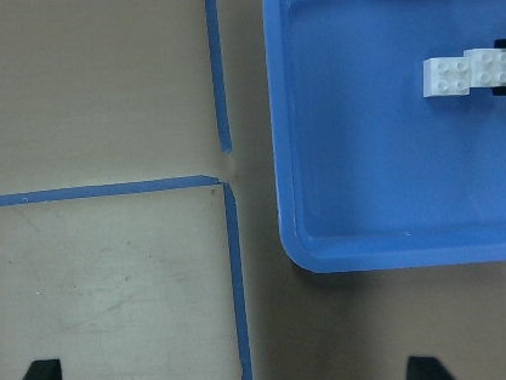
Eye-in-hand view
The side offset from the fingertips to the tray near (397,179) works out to 16.6 cm to the right.
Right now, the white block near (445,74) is 39.7 cm from the gripper tips.
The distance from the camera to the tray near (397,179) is 50.2 cm.
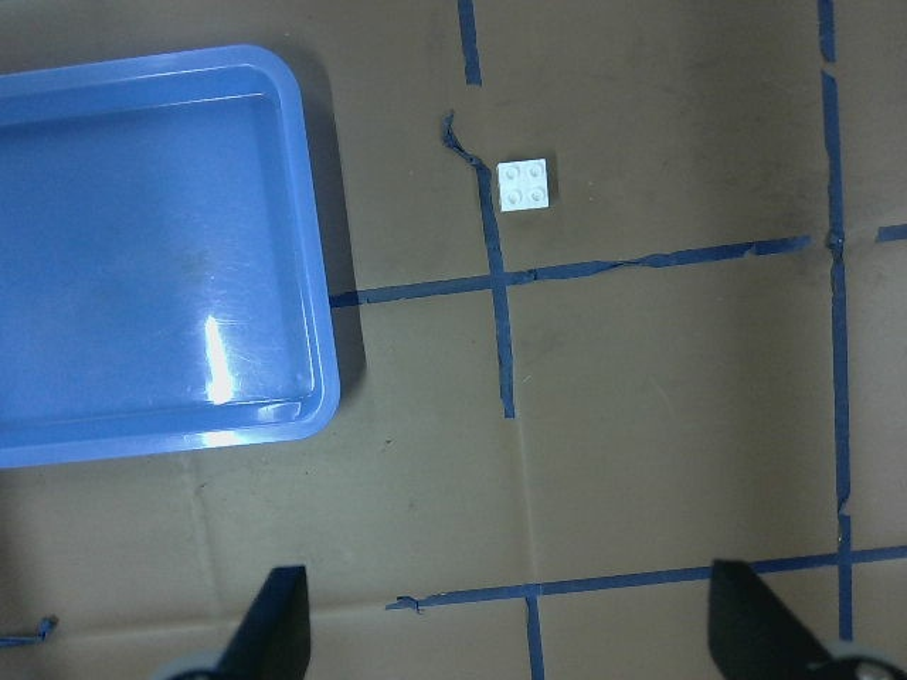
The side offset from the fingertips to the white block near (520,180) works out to 3.0 cm to the right.
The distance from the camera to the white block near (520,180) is 43.5 cm.
